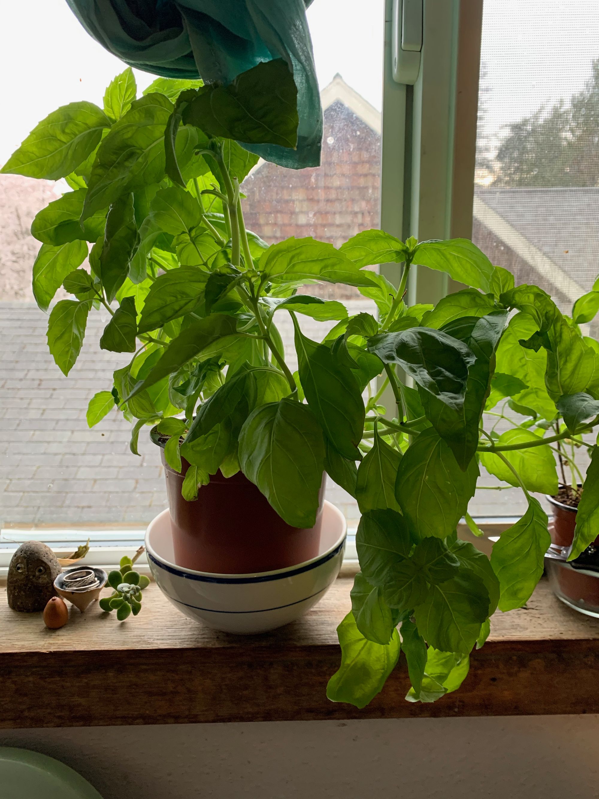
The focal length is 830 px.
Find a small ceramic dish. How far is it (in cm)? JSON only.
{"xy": [248, 590], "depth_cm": 63.9}
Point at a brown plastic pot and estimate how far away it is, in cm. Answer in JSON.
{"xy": [233, 526], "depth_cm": 63.8}
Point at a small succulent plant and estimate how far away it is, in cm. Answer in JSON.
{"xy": [125, 590], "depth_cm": 78.6}
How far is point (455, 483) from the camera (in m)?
0.517
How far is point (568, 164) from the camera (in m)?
0.834
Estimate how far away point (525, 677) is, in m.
0.733
